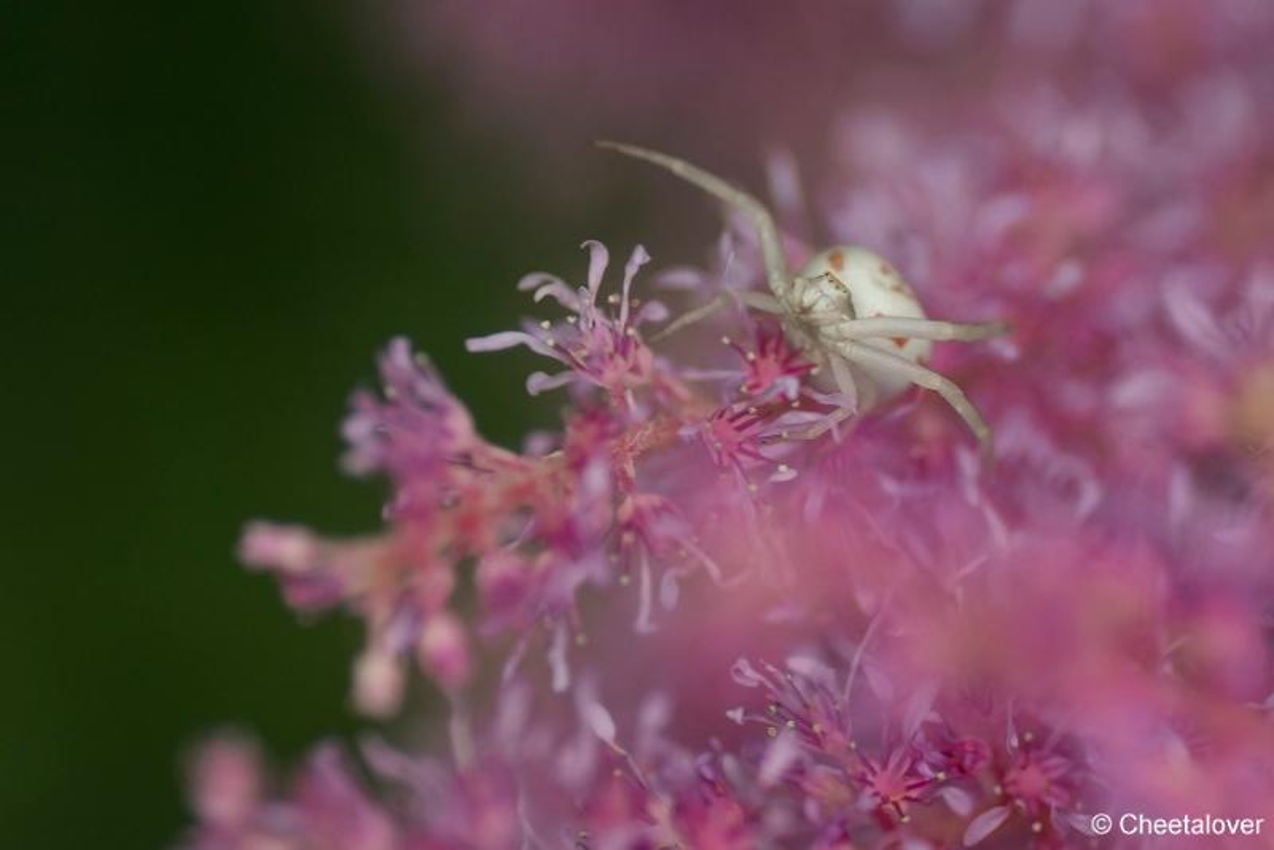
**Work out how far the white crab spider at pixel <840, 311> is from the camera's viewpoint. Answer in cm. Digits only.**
7.8

